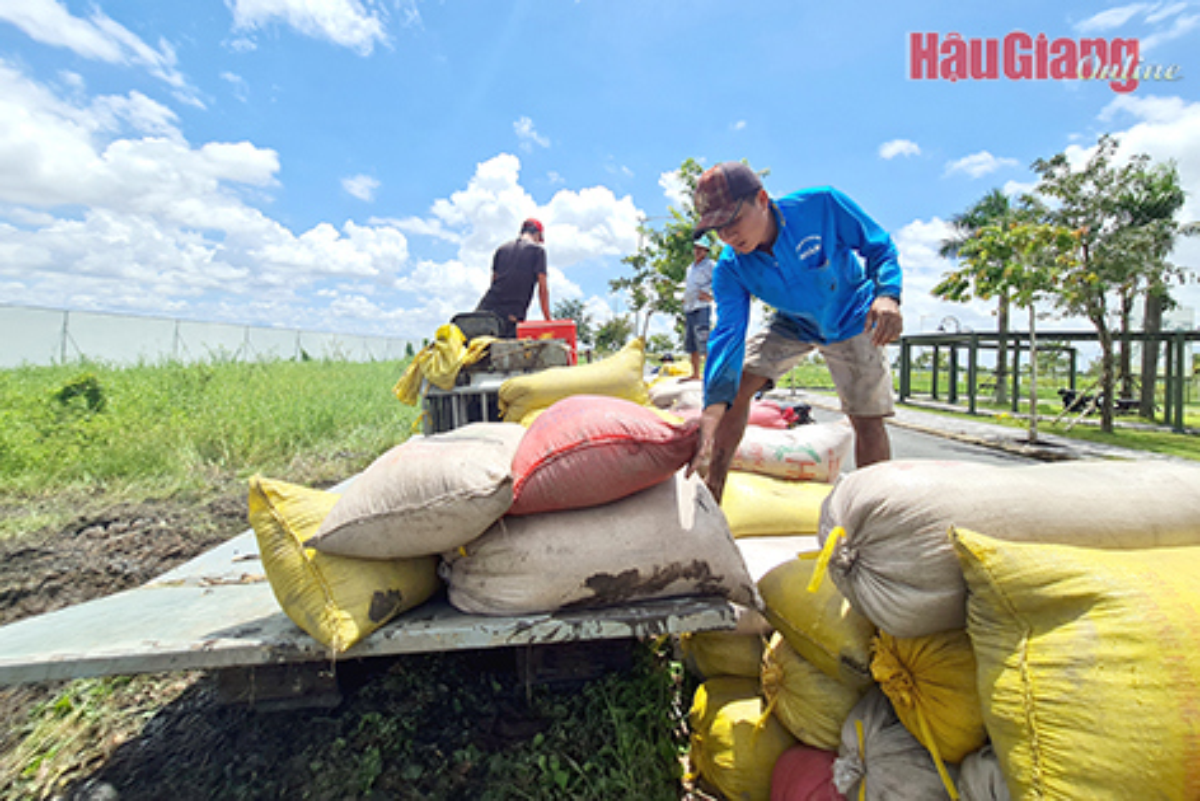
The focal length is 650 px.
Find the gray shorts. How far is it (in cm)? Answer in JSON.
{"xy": [840, 359], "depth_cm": 235.9}
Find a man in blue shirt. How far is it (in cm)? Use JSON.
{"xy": [807, 303], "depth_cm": 219.4}
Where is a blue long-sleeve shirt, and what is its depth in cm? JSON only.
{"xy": [802, 280], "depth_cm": 214.0}
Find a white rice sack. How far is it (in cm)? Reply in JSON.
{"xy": [603, 555], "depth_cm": 161.1}
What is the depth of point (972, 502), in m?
1.304
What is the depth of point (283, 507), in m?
1.620
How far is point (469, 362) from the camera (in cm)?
330.5
